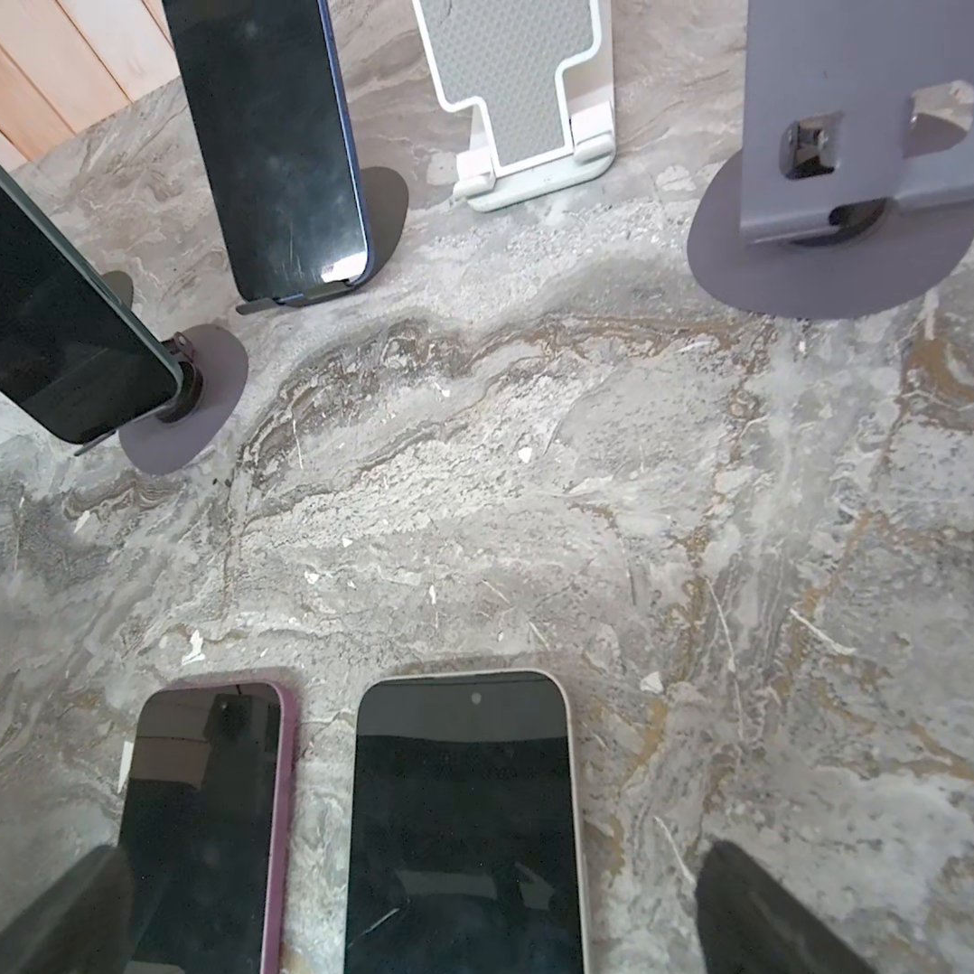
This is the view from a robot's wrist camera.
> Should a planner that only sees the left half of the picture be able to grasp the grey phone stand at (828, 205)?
no
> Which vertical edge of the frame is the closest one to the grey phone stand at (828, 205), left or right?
right
